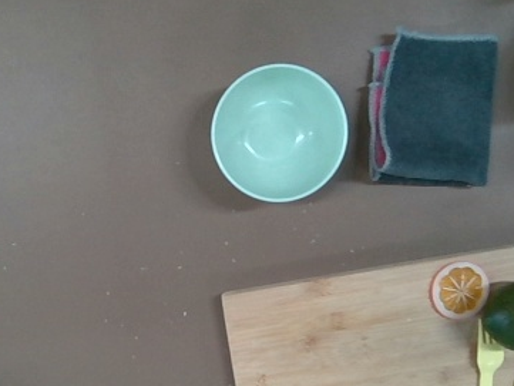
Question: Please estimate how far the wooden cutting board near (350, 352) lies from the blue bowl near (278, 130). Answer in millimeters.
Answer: About 232 millimeters, straight-line.

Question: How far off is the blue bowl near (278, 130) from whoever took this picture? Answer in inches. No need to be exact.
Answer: About 21 inches.

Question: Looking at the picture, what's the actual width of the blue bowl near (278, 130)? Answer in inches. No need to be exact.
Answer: I'd estimate 5 inches.

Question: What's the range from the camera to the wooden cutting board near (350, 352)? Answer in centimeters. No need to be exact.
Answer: That's 55 centimeters.

